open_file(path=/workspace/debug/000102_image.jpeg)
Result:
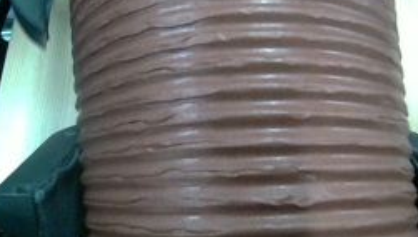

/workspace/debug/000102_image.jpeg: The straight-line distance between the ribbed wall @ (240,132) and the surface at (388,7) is 4.2 cm.
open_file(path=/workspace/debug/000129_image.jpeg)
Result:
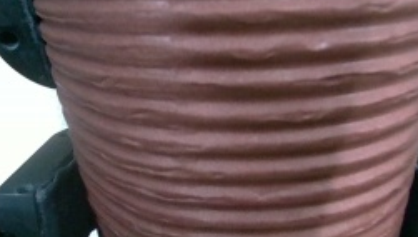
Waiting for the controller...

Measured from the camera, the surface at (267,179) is 5.0 cm away.
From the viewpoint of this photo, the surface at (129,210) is 5.9 cm away.
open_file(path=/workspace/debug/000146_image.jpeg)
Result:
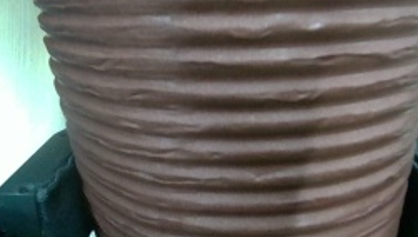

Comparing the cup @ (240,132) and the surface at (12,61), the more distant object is the surface at (12,61).
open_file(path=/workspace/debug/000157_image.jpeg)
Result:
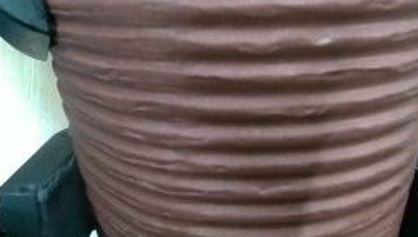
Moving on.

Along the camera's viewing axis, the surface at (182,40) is 4.4 cm out.
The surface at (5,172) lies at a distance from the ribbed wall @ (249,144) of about 19.7 cm.
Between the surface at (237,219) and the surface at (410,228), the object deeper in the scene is the surface at (410,228).
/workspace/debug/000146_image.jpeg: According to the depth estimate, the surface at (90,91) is 5.4 cm from the camera.
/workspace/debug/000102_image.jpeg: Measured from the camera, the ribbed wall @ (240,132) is 5.6 cm away.
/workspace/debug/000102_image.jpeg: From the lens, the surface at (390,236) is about 6.1 cm away.
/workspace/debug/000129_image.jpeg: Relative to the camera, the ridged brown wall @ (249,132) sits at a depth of 4.8 cm.
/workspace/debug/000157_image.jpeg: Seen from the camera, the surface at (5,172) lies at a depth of 20.2 cm.
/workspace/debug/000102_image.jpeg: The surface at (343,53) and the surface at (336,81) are 0.5 cm apart.
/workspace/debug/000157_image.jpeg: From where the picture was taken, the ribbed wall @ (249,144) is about 4.8 cm away.
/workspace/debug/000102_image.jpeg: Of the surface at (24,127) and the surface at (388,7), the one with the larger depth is the surface at (24,127).
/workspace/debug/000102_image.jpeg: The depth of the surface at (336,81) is 6.1 cm.
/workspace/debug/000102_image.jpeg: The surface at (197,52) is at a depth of 5.8 cm.
